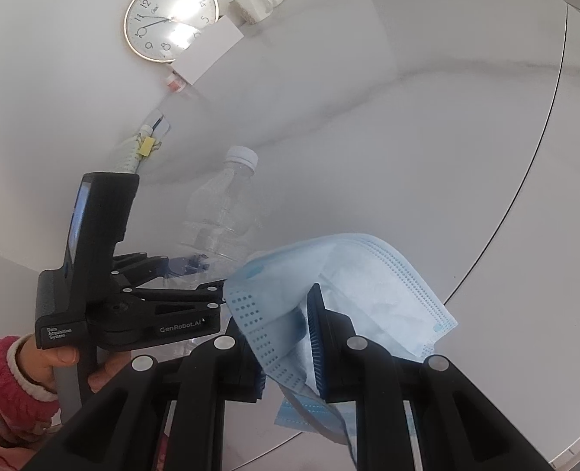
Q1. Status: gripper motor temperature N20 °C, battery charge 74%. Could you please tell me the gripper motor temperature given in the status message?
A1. N20 °C

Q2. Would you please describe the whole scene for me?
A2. A black gripper is holding a pale blue disposable face mask above a smooth, light grey surface. A clear plastic bottle with a white cap stands behind it, and a round clock face and a white box are near the top. At the lower left, a hand in a red sleeve holds a black device.

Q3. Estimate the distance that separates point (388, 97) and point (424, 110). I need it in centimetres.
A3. The real-world distance between point (388, 97) and point (424, 110) is approximately 5.3 centimetres.

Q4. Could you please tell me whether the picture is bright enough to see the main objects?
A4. Yes, the picture is bright enough to see the main objects clearly.

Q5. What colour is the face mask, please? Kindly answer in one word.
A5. Blue

